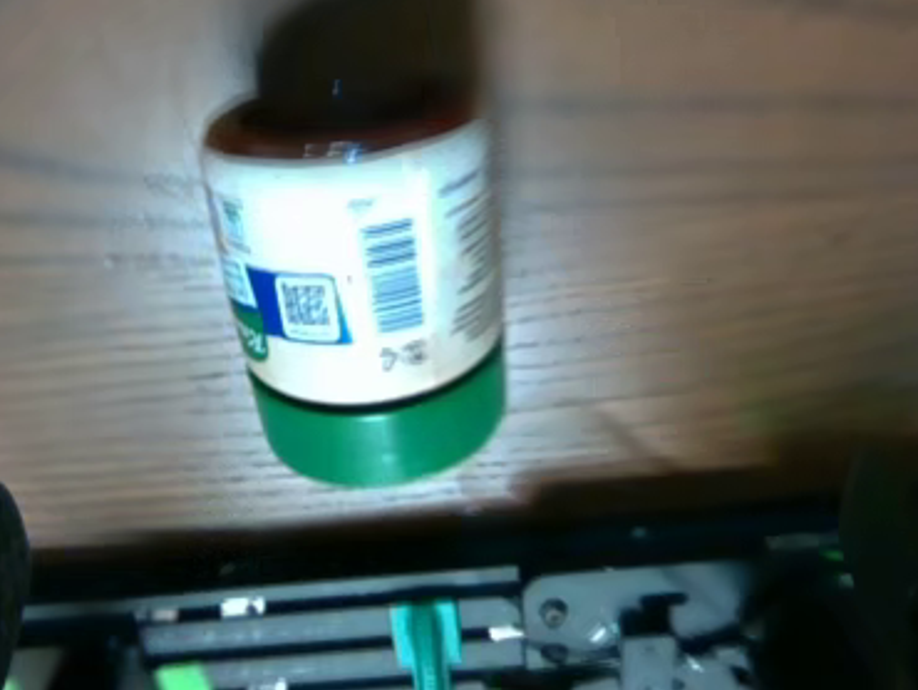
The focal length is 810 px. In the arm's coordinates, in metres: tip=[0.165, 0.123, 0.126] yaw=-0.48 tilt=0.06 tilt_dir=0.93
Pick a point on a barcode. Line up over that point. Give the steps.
Barcode: pixel (390, 237)
Where the gripper would land: (412, 277)
Offset right in the picture ≈ -0.004 m
Offset up in the picture ≈ 0.010 m
Picture right, in the arm's axes = (cos(yaw), sin(yaw)) = (cos(-0.48), sin(-0.48)) = (0.887, -0.462)
Picture up, in the arm's axes = (-sin(yaw), cos(yaw)) = (0.462, 0.887)
Move = offset right · picture right + offset up · picture up = -0.004 · (0.887, -0.462) + 0.010 · (0.462, 0.887) = (0.001, 0.011) m
Target = tip + move = (0.165, 0.123) + (0.001, 0.011) = (0.166, 0.134) m
Distance to move = √(0.001² + 0.011²) = 0.011 m
Lined up already (within 0.02 m)? 0.011 < 0.02, so yes
